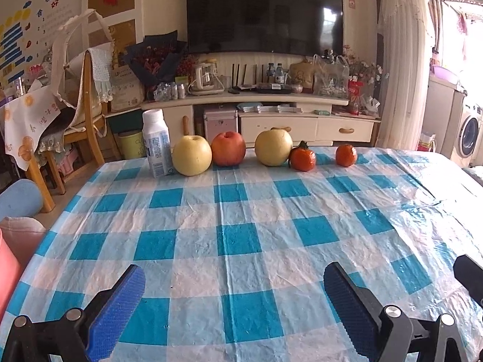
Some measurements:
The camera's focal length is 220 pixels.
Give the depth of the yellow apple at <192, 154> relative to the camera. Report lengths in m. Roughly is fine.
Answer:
0.41 meters
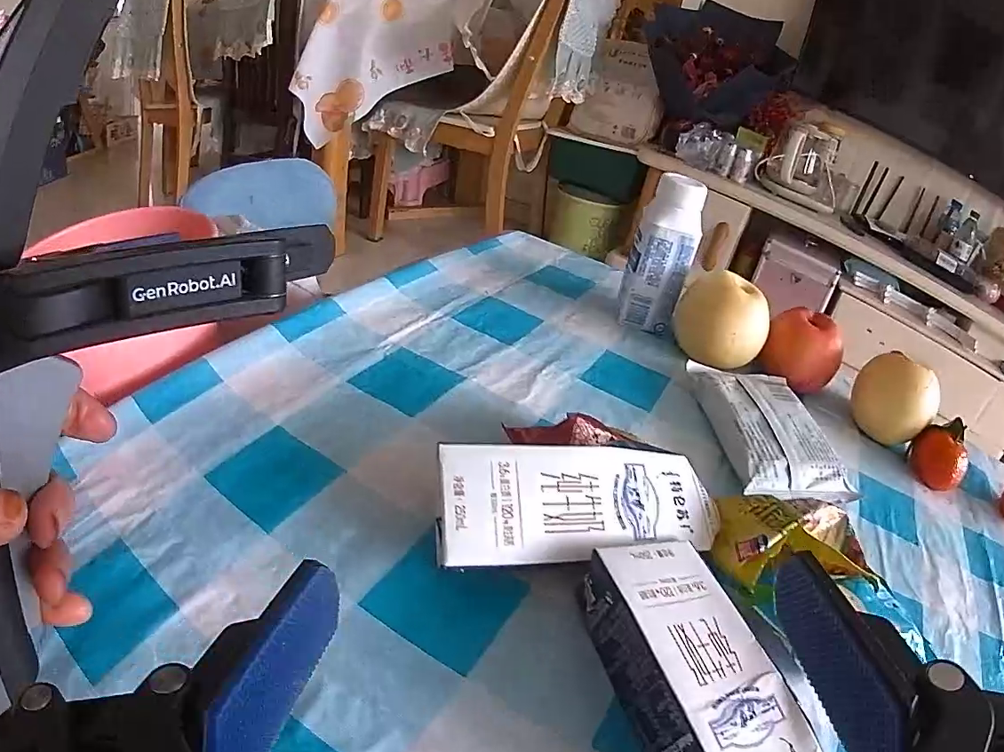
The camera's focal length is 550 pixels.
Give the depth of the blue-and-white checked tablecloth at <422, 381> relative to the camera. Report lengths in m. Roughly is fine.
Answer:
0.34 meters
